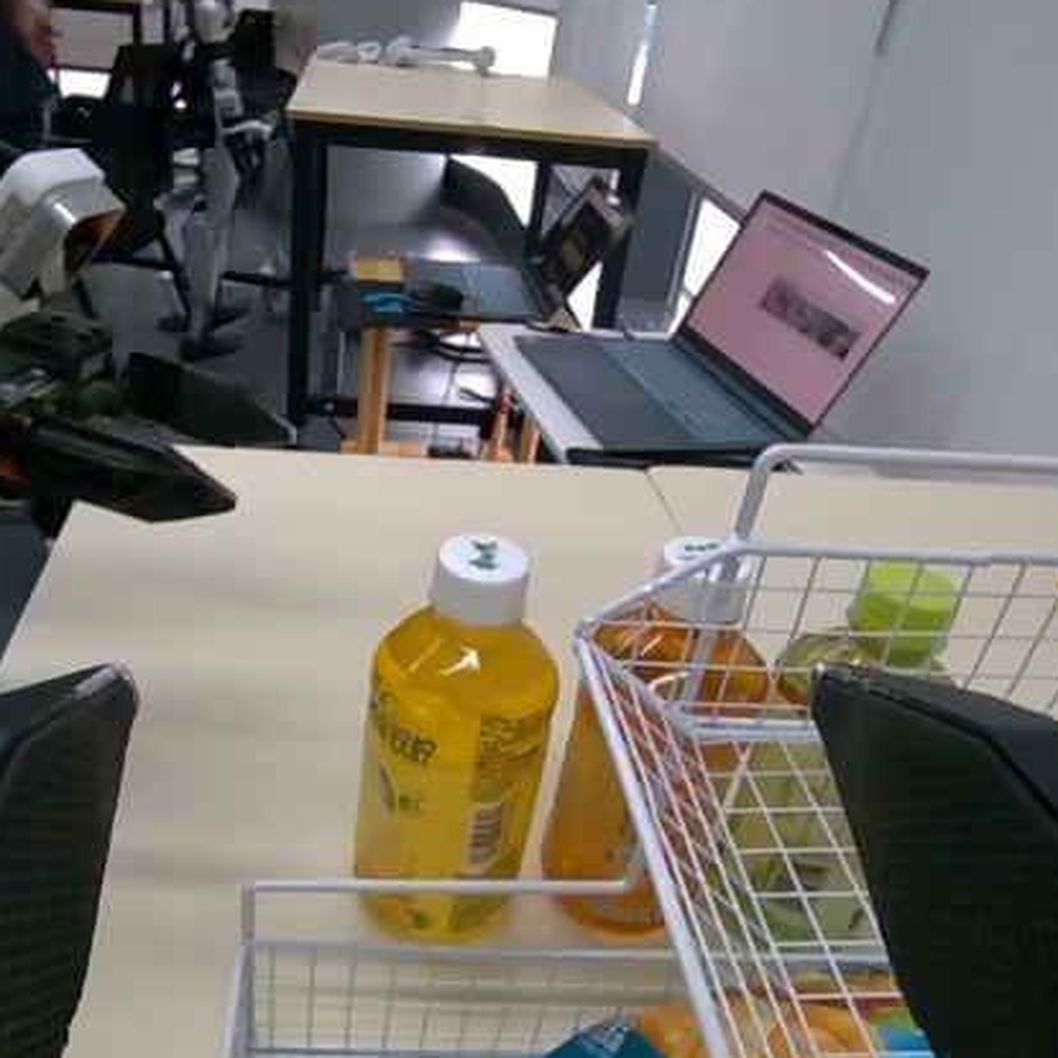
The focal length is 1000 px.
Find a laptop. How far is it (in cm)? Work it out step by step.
Location: (798, 302)
Edges: (591, 432), (889, 253)
Size in the image = sqrt((889 - 591)**2 + (432 - 253)**2) = 348 px
Real size ~ 35.0 cm
Distance = focal length * real size / size in the image = 1000 * 35.0 / 348 = 100.6 cm
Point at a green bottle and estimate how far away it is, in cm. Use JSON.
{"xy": [905, 612], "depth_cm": 30.5}
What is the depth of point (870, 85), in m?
1.23
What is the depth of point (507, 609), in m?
0.31
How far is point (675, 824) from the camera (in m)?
0.21
